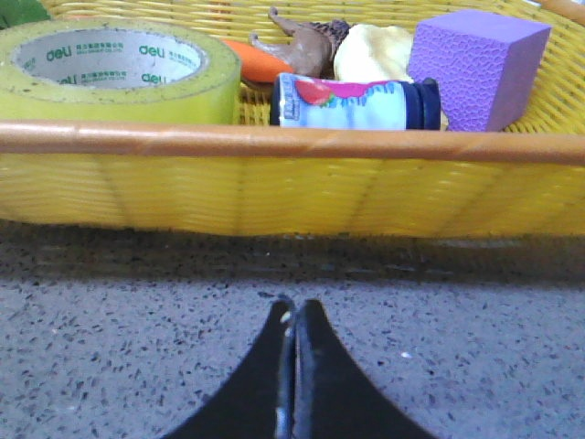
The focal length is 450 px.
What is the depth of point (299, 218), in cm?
17.7
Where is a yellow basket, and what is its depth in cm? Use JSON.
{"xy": [250, 177], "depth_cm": 15.1}
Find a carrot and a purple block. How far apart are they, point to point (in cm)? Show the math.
Carrot: pixel (260, 68), depth ≈ 28.3 cm
Purple block: pixel (482, 55), depth ≈ 25.2 cm
Offset across the image ≈ 12.6 cm
Depth offset = 28.3 - 25.2 = 3.1 cm
Distance = √(offset across the image² + depth offset²) = √(12.6² + 3.1²) = 13.0 cm
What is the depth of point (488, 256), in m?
0.21
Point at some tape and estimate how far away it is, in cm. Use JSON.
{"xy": [90, 69], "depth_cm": 23.7}
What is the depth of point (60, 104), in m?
0.16
